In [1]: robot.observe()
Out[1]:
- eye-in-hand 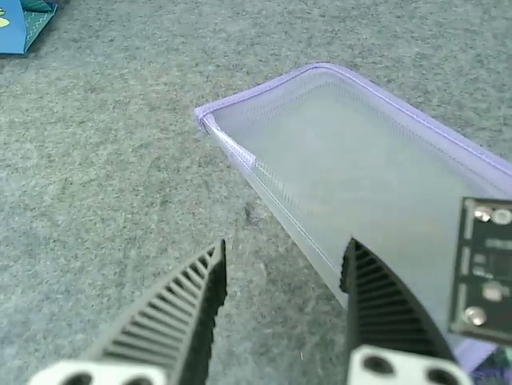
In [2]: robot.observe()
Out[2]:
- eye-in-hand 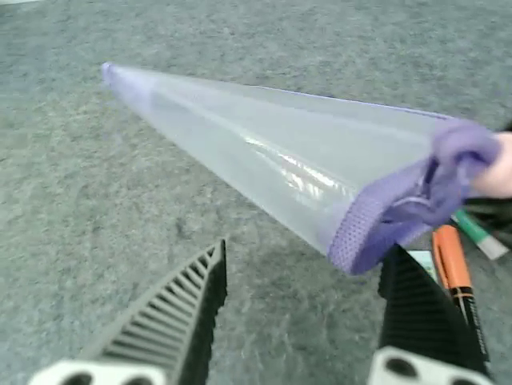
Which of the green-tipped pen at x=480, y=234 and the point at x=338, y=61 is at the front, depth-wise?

green-tipped pen at x=480, y=234

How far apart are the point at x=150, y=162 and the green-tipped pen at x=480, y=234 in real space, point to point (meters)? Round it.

0.24

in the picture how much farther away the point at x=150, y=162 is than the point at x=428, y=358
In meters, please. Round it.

0.21

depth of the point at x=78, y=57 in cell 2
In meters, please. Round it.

0.35

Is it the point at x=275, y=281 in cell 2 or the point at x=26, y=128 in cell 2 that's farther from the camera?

point at x=26, y=128 in cell 2

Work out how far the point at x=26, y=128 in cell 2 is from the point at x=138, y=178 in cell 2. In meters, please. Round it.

0.12

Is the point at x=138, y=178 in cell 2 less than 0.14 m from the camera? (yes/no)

No

